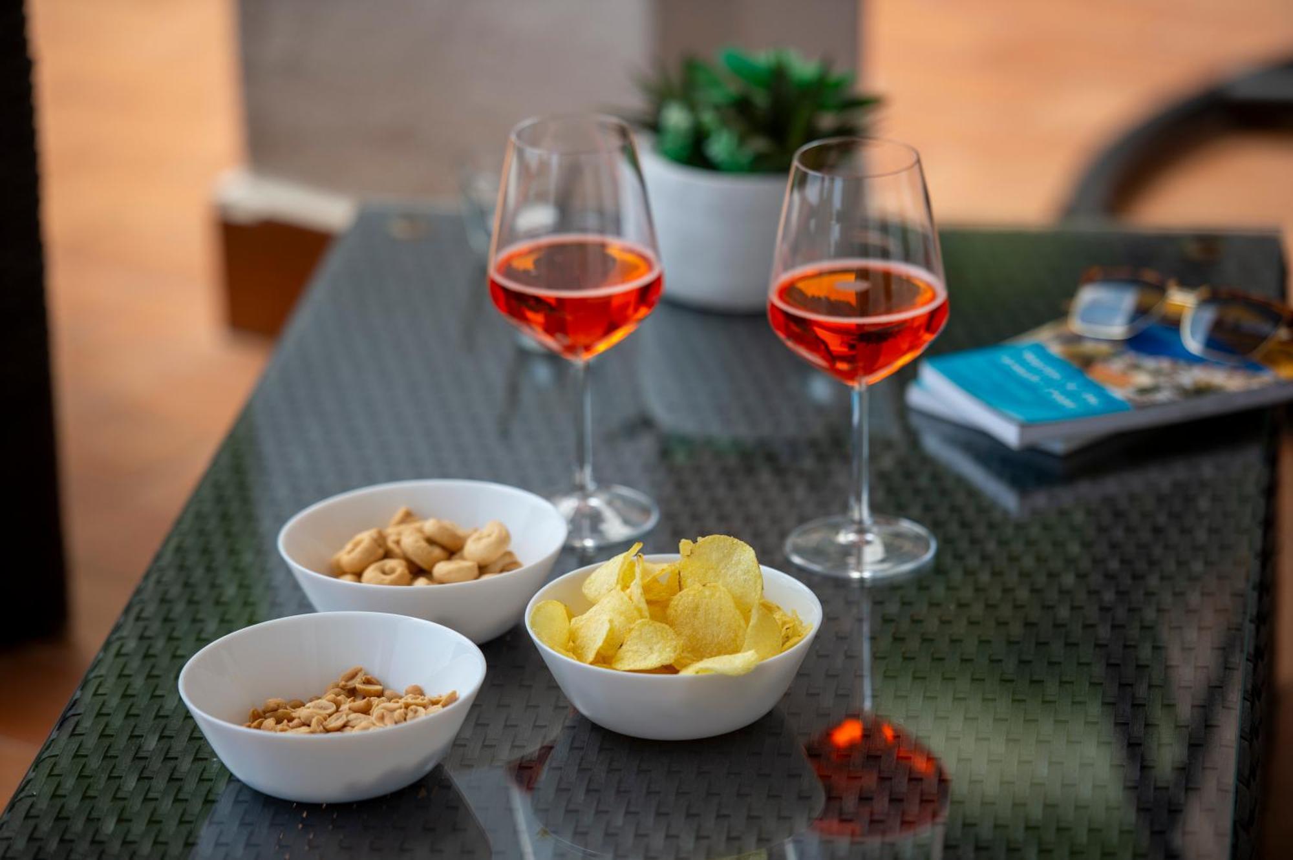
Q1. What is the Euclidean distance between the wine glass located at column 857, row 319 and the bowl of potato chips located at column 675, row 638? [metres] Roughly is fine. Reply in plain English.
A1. Straight-line distance, the wine glass located at column 857, row 319 to the bowl of potato chips located at column 675, row 638: 0.2 m.

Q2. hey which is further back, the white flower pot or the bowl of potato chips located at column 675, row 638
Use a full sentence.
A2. Of the white flower pot and the bowl of potato chips located at column 675, row 638, the more distant from the viewpoint is the white flower pot.

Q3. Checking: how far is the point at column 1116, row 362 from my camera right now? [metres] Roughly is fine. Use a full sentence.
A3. Relative to the camera, the point at column 1116, row 362 sits at a depth of 1.4 m.

